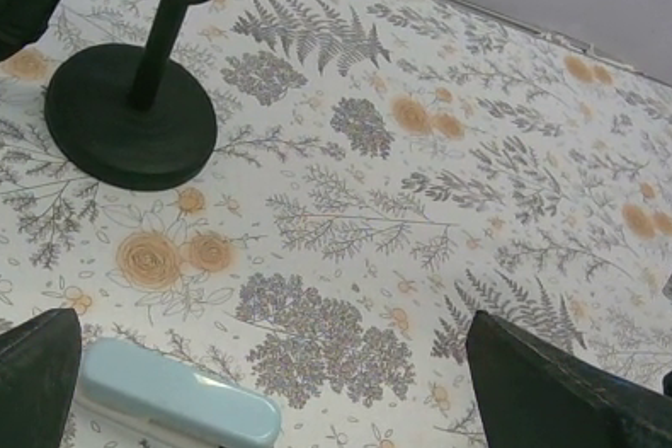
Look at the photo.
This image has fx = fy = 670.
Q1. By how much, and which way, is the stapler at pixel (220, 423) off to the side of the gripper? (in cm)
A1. left 2.9 centimeters

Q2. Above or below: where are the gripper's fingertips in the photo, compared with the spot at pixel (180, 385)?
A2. above

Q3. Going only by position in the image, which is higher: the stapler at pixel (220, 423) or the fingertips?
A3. the fingertips

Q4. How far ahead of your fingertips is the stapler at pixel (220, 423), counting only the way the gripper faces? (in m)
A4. 0.061 meters

